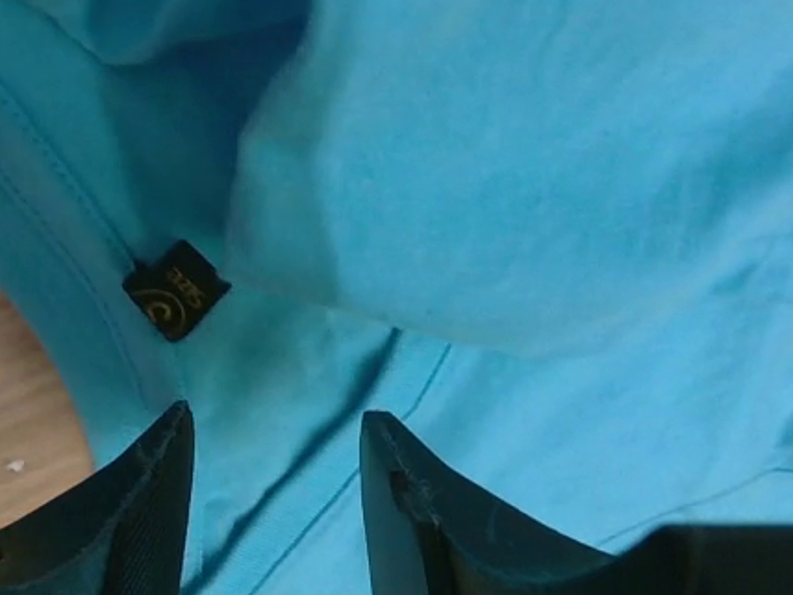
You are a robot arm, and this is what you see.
If the black neck label seen at (173, 291) were picked up and set down at the shirt seen at (538, 162), which way would it have moved across the image: left or right?
Answer:
right
On screen, relative to the shirt seen at (538, 162), is the black neck label seen at (173, 291) up or down?
Answer:
down
Is the black neck label seen at (173, 291) narrow enough to fit between gripper fingers opened all the way to 4 centimetres? Return a boolean.
Answer:
True
